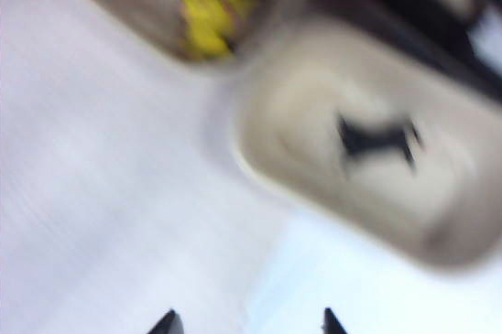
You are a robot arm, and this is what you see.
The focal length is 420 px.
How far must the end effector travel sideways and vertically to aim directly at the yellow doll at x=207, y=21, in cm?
Left by 5.4cm; up by 0.9cm
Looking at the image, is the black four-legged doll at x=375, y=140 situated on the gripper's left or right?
Right
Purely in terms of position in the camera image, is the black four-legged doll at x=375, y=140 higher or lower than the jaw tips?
Higher
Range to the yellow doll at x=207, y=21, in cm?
Around 28.3cm
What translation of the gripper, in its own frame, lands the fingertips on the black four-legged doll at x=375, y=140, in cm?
Right by 6.2cm; down by 6.3cm; forward by 19.2cm
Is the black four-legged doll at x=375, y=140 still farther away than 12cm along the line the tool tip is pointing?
Yes
